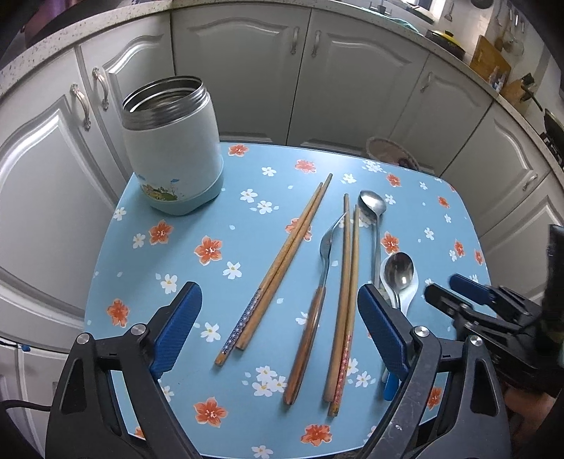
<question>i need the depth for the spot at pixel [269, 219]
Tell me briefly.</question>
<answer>Somewhere near 9.6 inches.</answer>
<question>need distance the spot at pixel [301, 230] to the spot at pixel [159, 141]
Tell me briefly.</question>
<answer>Straight line: 6.6 inches.</answer>
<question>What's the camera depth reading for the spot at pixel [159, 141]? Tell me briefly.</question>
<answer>Around 5.9 inches.</answer>
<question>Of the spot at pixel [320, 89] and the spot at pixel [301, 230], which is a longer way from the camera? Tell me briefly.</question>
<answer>It's the spot at pixel [320, 89].</answer>
